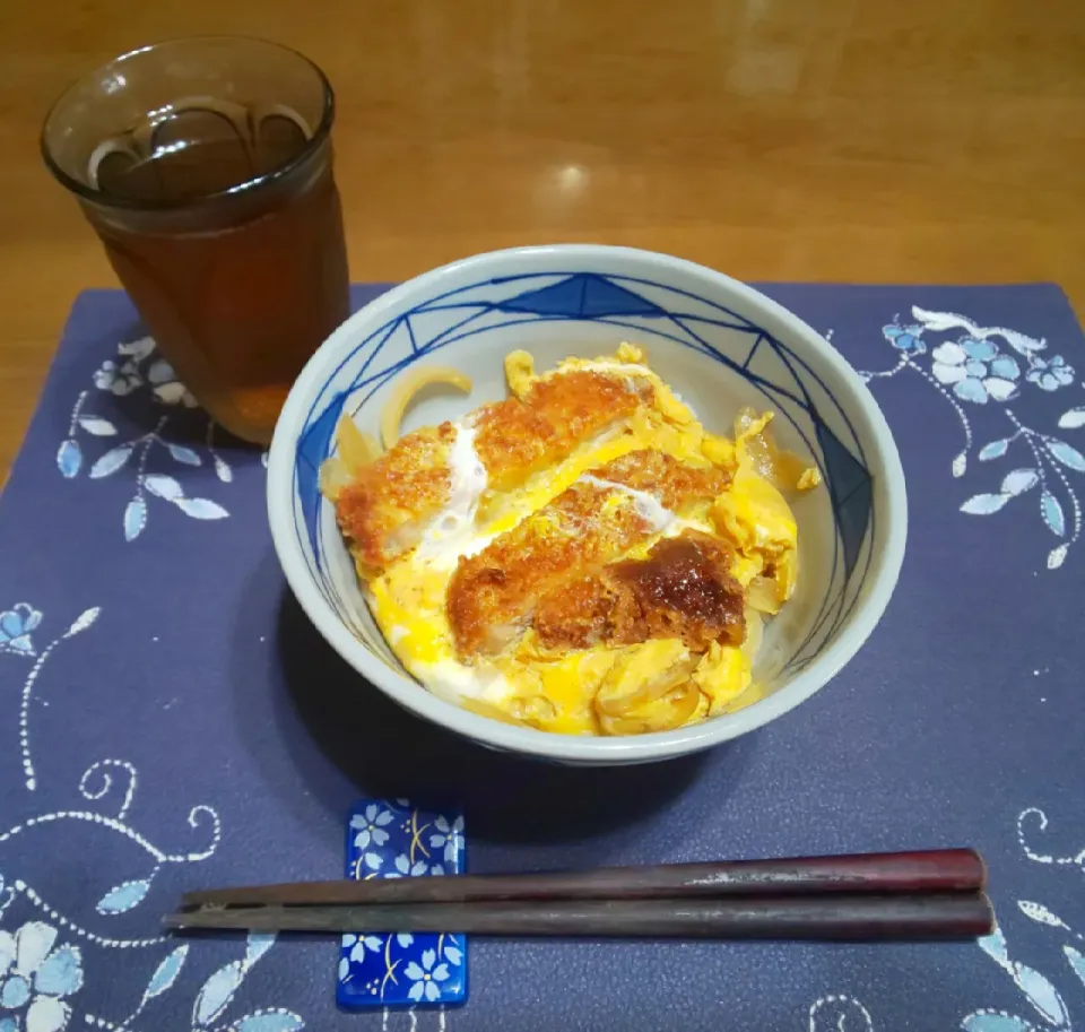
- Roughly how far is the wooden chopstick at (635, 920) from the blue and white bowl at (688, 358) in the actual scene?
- approx. 15.6 cm
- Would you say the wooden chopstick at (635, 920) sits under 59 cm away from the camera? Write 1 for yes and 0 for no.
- 1
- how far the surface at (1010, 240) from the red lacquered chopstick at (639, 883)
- approx. 31.9 cm
